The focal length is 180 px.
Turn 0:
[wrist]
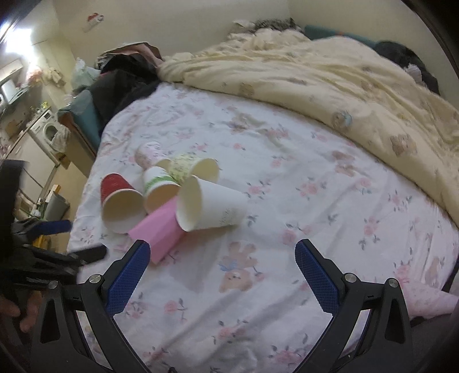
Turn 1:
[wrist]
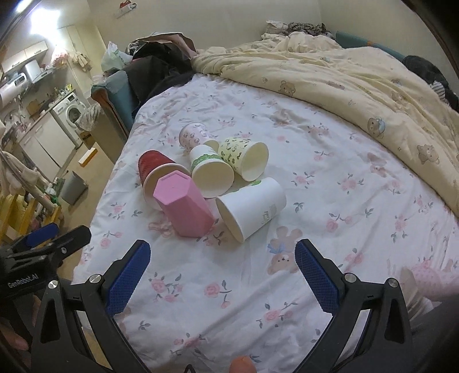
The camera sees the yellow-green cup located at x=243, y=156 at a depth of two hundred seventy millimetres.
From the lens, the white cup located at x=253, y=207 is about two hundred fourteen millimetres away.
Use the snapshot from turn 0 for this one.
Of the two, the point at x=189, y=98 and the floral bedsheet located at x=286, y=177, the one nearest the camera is the floral bedsheet located at x=286, y=177.
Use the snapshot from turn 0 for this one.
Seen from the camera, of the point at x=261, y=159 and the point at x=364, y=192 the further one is the point at x=261, y=159.
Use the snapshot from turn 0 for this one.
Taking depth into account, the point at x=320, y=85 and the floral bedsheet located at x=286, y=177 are three hundred five millimetres apart.
